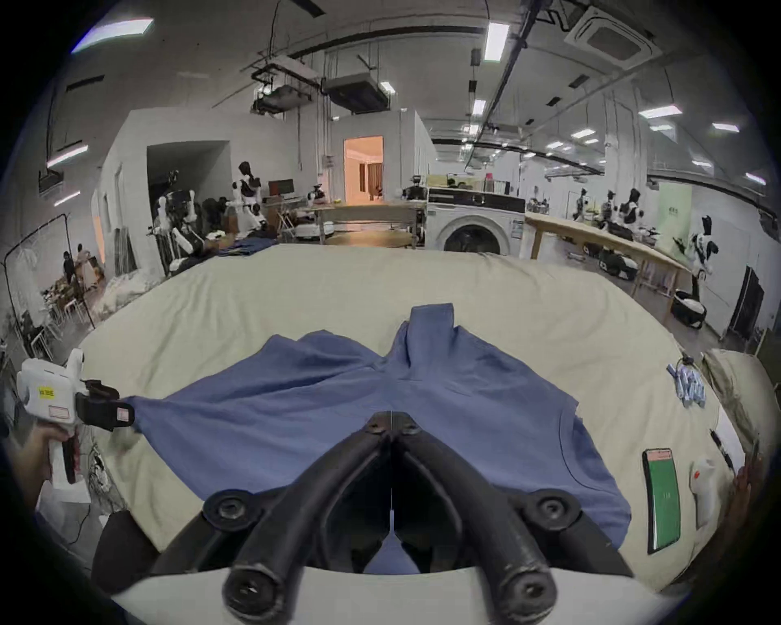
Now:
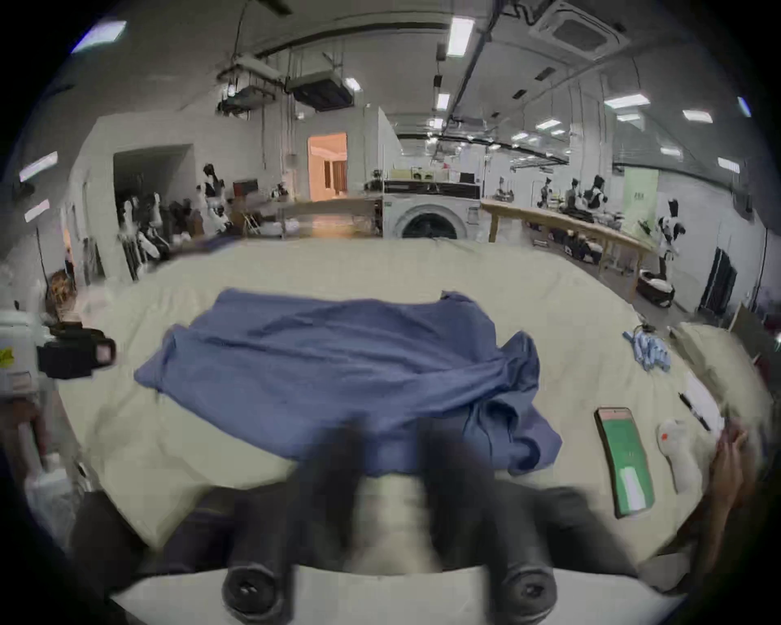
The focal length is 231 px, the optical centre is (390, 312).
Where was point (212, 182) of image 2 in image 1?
[247, 180]
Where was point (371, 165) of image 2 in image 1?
[407, 170]
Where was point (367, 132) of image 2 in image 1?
[403, 136]
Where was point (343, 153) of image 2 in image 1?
[378, 157]
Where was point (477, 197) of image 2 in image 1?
[522, 211]
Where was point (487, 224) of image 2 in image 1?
[530, 239]
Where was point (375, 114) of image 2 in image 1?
[411, 118]
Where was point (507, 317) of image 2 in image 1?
[561, 349]
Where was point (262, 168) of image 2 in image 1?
[298, 168]
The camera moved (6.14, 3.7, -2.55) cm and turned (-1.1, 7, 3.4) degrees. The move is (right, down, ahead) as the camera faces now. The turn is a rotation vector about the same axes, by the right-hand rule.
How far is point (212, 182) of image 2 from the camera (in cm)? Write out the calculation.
Match in image 1: (247, 180)
Lens distortion: too large to triangulate
Estimated depth ~ 251.2 cm
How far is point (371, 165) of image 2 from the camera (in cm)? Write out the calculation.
Match in image 1: (407, 170)
Lens distortion: too large to triangulate
Estimated depth ~ 527.5 cm
